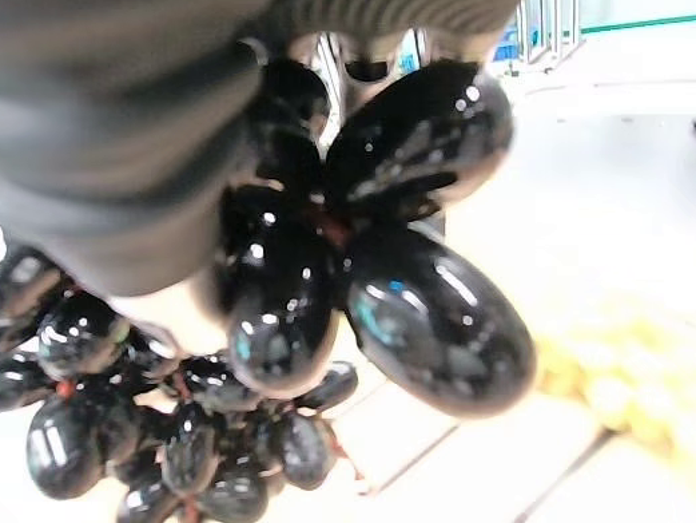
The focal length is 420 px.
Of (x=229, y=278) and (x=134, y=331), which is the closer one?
(x=229, y=278)

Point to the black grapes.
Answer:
[295,325]

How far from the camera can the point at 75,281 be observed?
4.06 inches

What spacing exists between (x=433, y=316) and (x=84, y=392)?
11.4 centimetres

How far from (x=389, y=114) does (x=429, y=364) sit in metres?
0.05

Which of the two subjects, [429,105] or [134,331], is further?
[134,331]

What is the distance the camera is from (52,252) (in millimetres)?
61

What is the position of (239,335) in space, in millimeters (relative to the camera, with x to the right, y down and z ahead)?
(-21, 14, 80)

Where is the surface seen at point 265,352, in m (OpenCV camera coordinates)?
(-0.016, 0.017, 0.079)

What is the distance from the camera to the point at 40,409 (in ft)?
0.40

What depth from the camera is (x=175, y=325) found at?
0.08 metres

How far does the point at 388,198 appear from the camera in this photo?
0.09 m

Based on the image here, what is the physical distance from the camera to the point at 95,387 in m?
0.13

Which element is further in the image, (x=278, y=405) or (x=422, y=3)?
(x=278, y=405)

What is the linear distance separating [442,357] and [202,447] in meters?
0.10

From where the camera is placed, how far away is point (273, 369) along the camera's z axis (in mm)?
80

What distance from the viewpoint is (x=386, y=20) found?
7.0 cm
